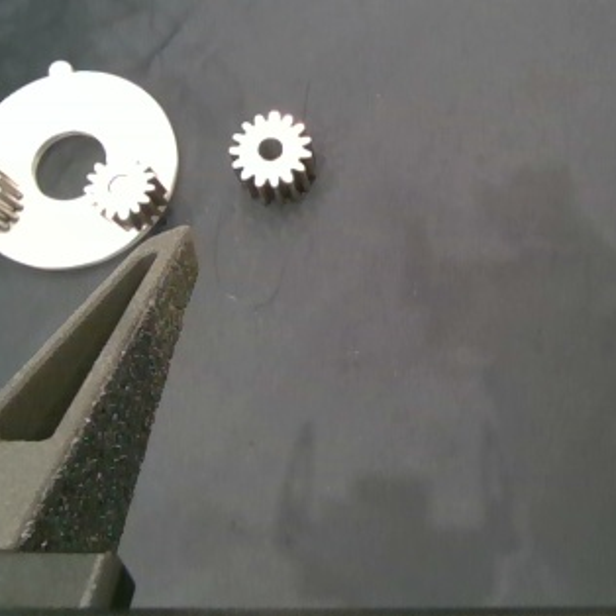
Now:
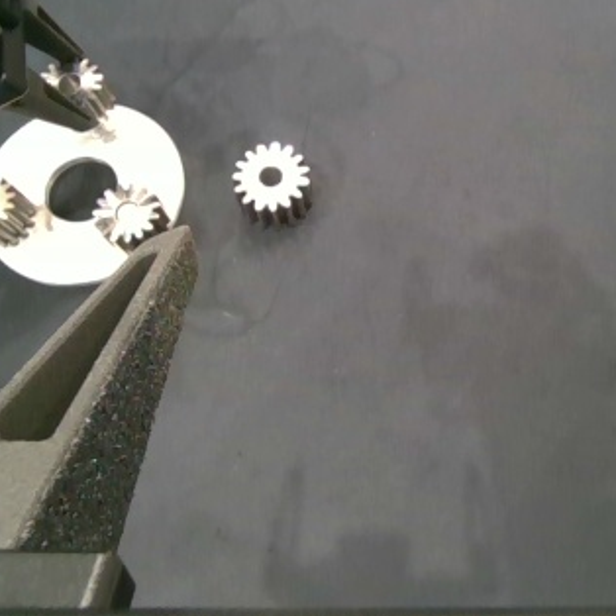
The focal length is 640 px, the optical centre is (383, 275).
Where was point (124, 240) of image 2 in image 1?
[120, 217]
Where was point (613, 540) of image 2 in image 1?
out of view
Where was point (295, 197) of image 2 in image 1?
[297, 170]
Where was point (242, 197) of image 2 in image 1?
[241, 172]
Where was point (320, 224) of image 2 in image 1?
[325, 198]
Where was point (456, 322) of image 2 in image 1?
[472, 298]
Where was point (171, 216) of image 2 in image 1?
[167, 190]
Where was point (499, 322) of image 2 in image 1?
[518, 297]
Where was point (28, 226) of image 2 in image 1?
[17, 210]
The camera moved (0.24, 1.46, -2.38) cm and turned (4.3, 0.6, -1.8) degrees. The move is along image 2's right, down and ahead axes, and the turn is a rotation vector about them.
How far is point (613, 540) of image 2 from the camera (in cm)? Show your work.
In image 1: out of view, so can't triangulate
Estimated depth: about 37.2 cm
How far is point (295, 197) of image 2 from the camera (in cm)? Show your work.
In image 1: (297, 170)
Lens distortion: small
Corrected for the turn = (297, 170) rotated by (-4.3, -0.6, 1.8) degrees = (294, 216)
Parallax in y = 216 - 197 = 19 px
Pixels from centre = 216 - 275 = -59 px
Depth = (focal length * move down - pixels from centre * move ahead) / parallax = (640 * 1.46 - (-59) * (-2.38)) / 19 = (934.4 - 140.42) / 19 = 793.98 / 19 = 41.8 cm
